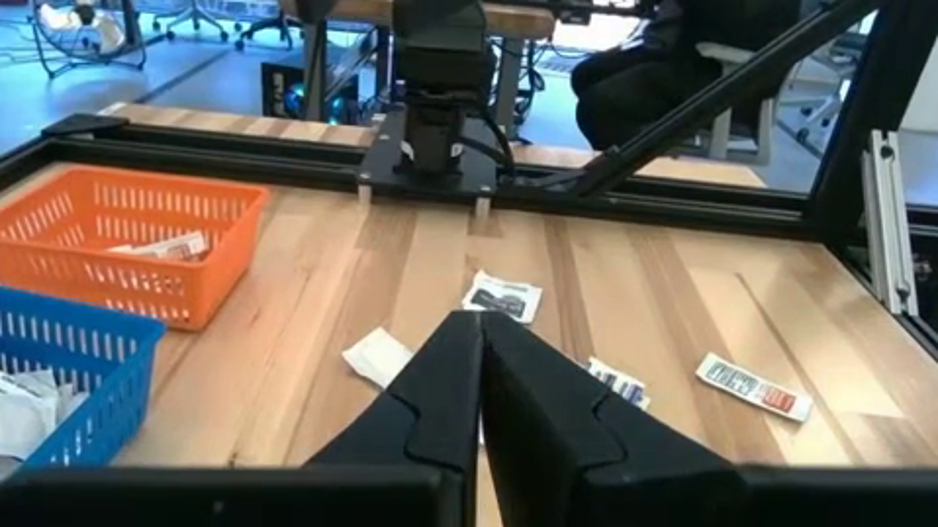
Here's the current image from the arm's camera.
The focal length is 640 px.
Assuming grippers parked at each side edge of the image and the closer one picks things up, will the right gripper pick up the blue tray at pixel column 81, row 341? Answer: No
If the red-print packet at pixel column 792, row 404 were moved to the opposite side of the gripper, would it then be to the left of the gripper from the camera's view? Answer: Yes
